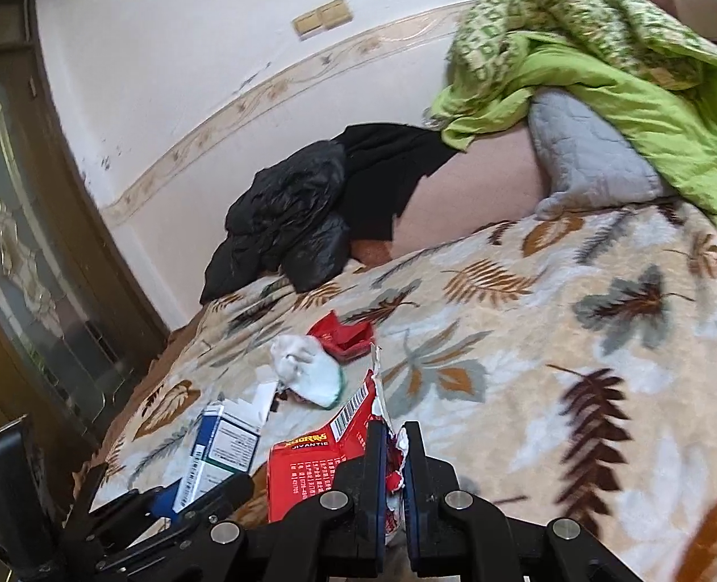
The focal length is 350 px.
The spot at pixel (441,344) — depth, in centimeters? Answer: Around 39.1 centimeters
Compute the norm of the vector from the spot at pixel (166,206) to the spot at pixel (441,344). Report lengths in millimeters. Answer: Around 1159 millimeters
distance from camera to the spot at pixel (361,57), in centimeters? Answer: Around 86.5 centimeters
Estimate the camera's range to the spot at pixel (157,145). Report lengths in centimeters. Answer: Around 103.6 centimeters
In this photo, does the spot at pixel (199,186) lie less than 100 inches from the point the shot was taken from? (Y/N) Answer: Y
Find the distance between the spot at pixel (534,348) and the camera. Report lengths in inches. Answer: Around 12.3 inches
